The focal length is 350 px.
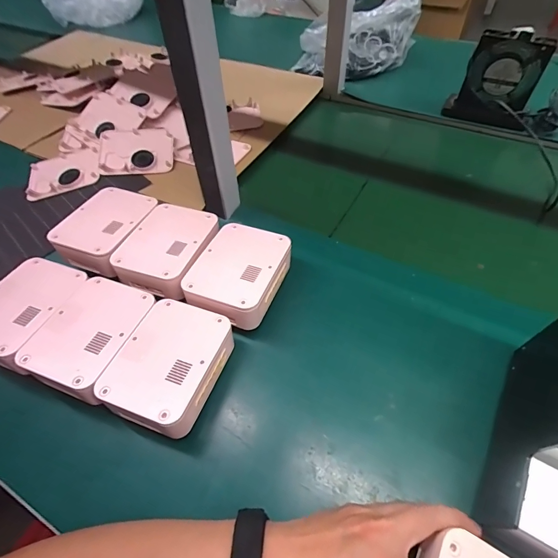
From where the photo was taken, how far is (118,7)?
41.41 inches

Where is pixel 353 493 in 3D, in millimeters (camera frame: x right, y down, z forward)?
(70, 202, 327)

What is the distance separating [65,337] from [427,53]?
99.6cm

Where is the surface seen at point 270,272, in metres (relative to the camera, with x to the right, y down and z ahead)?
(-0.010, -0.008, 0.411)

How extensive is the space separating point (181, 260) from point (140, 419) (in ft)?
0.606

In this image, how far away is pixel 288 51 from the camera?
114.1 cm

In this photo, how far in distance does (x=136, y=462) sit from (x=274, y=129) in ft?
1.950

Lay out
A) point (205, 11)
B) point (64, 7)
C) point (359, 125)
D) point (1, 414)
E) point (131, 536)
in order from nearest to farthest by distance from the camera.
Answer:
point (131, 536)
point (205, 11)
point (1, 414)
point (359, 125)
point (64, 7)

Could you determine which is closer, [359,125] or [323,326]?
[323,326]

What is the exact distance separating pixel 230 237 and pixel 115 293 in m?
0.153

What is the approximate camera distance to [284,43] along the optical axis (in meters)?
1.131

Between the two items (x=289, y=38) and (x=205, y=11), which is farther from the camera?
(x=289, y=38)

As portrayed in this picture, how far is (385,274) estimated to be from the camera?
0.457m

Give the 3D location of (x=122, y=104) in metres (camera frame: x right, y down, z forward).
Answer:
(-0.295, -0.328, 0.651)

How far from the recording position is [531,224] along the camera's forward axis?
550 mm

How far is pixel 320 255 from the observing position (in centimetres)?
46.5

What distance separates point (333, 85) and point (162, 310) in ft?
2.048

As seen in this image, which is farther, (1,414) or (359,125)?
(359,125)

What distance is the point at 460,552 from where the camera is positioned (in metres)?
0.253

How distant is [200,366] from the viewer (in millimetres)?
352

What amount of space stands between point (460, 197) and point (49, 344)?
640mm

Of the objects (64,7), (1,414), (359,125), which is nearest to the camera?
(1,414)

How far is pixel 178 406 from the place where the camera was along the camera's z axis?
325 mm
